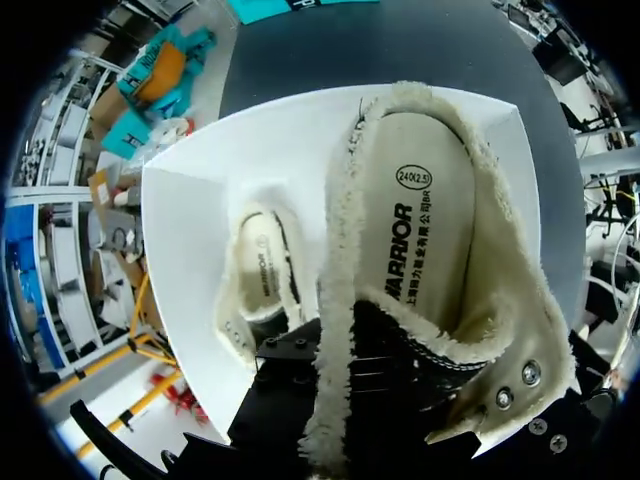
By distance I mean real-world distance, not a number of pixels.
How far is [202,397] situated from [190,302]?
110mm

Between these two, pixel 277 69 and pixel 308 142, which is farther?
pixel 277 69

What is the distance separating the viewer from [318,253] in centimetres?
25.1

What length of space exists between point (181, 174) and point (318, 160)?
0.146 m

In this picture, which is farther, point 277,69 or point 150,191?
point 277,69

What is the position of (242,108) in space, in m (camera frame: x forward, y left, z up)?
(0.245, 0.122, 0.202)

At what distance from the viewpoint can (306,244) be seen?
251mm

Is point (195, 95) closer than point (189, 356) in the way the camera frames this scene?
No

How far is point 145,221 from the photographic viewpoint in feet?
0.432

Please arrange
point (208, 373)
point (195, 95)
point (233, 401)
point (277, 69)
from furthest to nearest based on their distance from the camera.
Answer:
point (195, 95) → point (277, 69) → point (233, 401) → point (208, 373)

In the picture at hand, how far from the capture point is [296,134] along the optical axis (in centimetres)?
14.1

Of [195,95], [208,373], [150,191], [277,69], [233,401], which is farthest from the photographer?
[195,95]

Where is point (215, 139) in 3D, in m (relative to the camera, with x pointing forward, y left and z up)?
(0.122, 0.078, 0.076)

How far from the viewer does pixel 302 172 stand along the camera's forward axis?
0.765ft

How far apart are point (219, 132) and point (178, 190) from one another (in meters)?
0.100

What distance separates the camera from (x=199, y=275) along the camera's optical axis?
20.7cm

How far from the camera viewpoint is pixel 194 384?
15.3cm

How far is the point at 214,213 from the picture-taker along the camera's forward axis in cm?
24.2

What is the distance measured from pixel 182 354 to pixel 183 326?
2.9 cm

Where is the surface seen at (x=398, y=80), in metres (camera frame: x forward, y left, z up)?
(0.217, -0.103, 0.234)

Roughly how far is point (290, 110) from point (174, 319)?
0.199 metres

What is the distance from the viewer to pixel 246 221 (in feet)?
0.715
